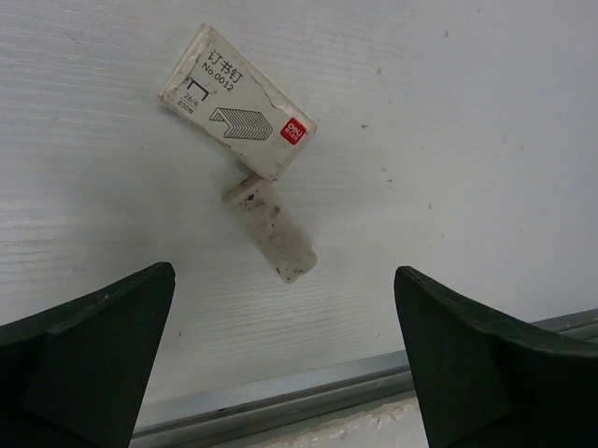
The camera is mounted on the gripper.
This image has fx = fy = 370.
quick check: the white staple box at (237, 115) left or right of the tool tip left
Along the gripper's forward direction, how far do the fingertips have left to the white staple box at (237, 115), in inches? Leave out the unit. 1.4
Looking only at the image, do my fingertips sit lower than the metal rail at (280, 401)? No
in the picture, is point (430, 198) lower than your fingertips No
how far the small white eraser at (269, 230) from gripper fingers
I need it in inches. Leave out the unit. 0.9
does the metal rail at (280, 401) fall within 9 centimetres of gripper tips No
